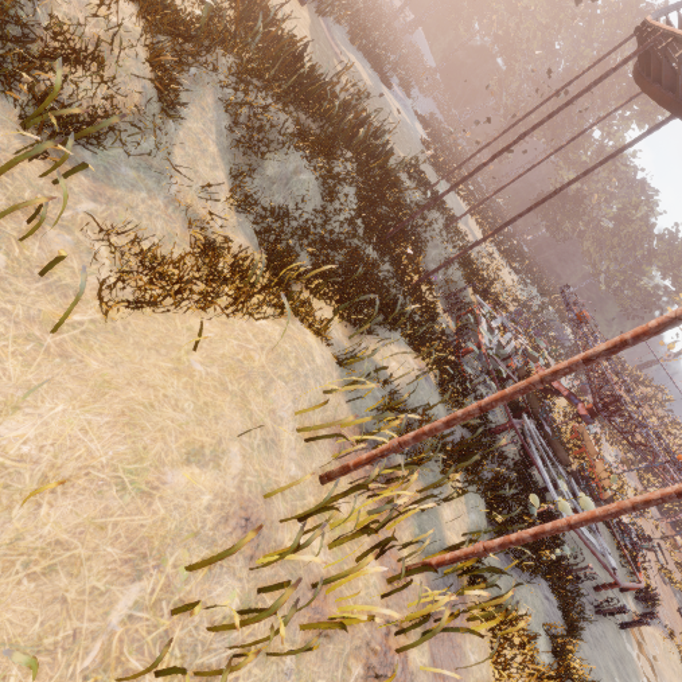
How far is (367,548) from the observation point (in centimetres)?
689

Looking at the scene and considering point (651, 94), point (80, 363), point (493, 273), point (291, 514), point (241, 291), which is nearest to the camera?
point (80, 363)

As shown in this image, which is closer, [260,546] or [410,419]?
[260,546]

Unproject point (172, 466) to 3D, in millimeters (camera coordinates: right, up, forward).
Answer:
(-1771, -1295, 4727)

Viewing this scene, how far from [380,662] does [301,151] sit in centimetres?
1031

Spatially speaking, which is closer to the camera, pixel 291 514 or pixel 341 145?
pixel 291 514

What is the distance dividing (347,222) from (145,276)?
24.2 feet

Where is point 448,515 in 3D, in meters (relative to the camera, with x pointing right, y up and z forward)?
(2.42, -3.87, 9.96)

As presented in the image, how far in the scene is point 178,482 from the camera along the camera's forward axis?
4.67 m

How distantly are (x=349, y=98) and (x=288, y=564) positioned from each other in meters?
15.6

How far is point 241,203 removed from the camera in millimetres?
9663

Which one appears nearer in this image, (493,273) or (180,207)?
(180,207)

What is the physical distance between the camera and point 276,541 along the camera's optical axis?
17.4ft

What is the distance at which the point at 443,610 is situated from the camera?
319 inches

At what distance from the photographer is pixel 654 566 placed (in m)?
23.7

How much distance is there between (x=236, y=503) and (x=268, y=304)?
384cm

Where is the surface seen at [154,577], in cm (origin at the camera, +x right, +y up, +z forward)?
(-166, -208, 408)

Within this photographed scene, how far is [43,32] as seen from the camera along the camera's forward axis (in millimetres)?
5860

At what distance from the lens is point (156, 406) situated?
513cm

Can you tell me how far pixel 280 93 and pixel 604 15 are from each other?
83.0 m

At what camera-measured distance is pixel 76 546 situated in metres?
3.87

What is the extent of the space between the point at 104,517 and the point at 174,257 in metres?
4.46

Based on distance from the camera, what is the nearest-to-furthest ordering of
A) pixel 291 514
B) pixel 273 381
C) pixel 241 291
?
pixel 291 514, pixel 273 381, pixel 241 291
